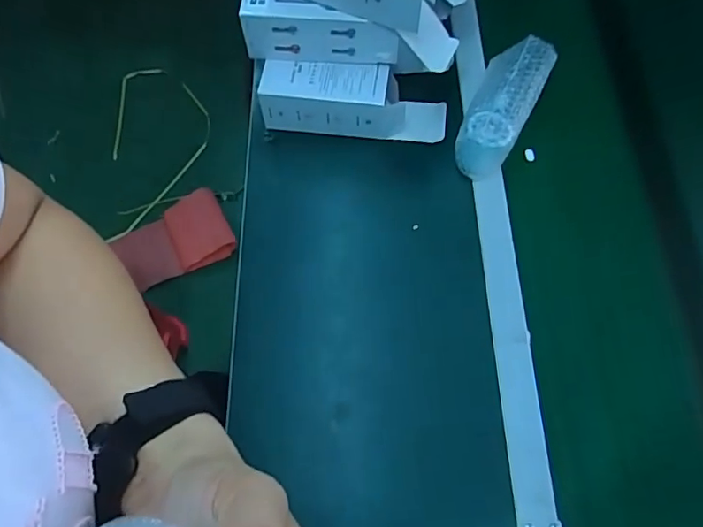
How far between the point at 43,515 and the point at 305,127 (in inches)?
24.19

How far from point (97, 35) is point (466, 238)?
87.33 inches

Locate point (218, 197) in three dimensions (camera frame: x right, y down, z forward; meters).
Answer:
(-0.380, -0.189, 1.541)

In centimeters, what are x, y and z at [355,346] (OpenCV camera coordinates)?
(0.5, 9.7, 63.0)

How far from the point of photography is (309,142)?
2.446ft

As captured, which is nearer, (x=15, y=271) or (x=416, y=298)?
(x=15, y=271)

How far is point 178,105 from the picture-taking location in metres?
1.854

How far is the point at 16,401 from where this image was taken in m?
0.191

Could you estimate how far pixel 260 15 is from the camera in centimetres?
64.6

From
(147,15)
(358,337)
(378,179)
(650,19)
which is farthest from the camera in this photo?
(147,15)

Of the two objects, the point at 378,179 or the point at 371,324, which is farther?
the point at 378,179

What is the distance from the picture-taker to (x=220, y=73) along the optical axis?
2.310m

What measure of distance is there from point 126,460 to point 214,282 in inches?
47.94

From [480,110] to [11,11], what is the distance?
2.412 meters

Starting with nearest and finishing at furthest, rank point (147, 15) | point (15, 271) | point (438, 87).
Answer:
point (15, 271), point (438, 87), point (147, 15)

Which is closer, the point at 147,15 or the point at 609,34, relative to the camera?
the point at 609,34

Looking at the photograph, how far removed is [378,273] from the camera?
0.669m

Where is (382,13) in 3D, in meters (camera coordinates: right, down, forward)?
(0.036, -0.286, 0.615)

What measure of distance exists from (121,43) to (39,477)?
244.7cm

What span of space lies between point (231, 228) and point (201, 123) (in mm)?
545

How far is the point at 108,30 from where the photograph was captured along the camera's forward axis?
223.5 centimetres

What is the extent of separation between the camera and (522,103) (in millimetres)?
676

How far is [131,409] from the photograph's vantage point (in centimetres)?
25.1
